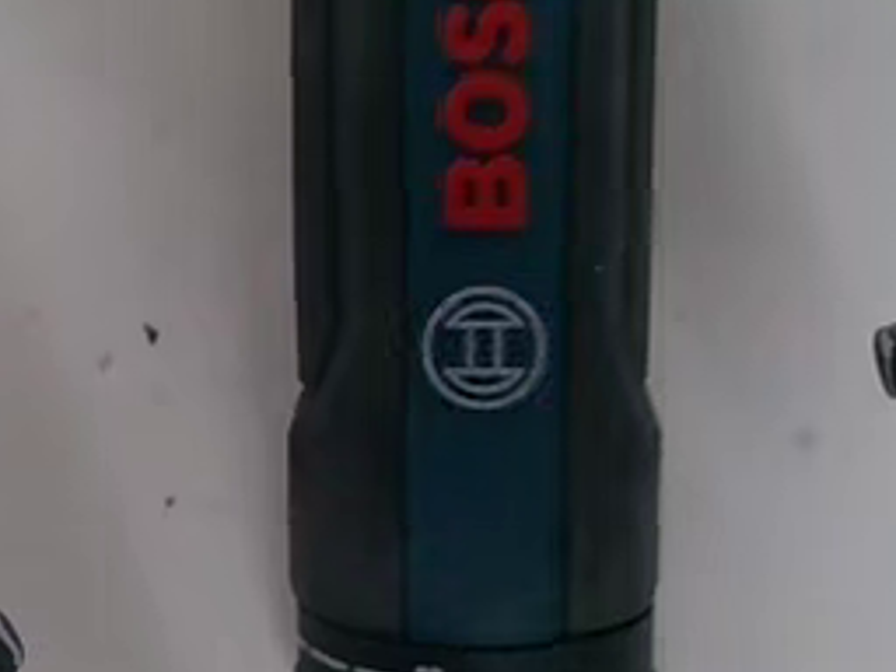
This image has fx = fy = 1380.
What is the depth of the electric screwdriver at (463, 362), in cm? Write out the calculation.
Real span ≈ 3.1 cm
Edges: (302, 362), (645, 362)
Span in the image = 645 - 302 = 343 px
Depth = focal length · real span / span in the image = 1380 · 3.1 / 343 = 12.5 cm
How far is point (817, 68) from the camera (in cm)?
13.8
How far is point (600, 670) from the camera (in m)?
0.127
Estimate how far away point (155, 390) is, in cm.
16.1
